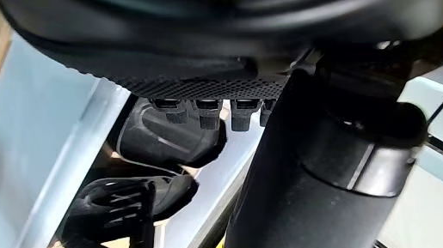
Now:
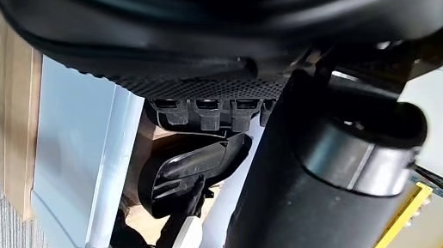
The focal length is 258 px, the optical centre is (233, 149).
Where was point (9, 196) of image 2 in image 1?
out of view
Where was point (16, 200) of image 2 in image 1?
out of view
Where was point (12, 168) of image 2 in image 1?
out of view
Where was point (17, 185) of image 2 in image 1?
out of view
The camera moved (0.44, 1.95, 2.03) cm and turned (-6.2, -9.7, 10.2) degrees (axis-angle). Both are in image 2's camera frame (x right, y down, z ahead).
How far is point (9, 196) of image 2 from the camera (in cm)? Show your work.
Same point in image 1: out of view, so can't triangulate
Depth ~ 57.9 cm
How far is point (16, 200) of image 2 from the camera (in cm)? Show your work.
Same point in image 1: out of view, so can't triangulate
Depth ~ 55.5 cm
